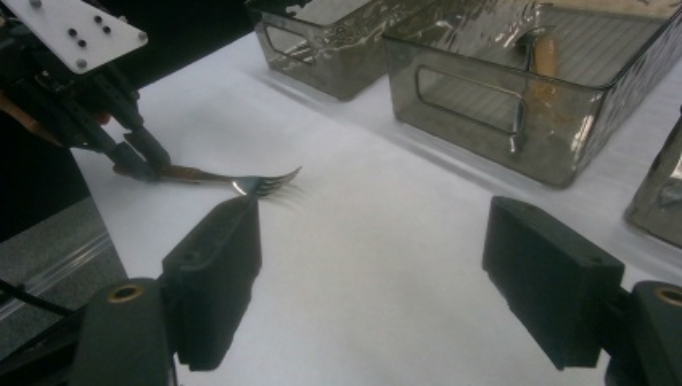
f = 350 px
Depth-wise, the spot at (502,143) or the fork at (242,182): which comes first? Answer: the spot at (502,143)
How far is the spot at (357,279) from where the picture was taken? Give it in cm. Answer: 21.4 cm
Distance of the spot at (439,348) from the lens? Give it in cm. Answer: 17.8 cm
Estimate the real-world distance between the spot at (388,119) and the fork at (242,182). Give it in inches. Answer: 5.5 in
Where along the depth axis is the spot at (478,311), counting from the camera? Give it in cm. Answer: 18.7 cm
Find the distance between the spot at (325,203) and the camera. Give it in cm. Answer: 26.1 cm
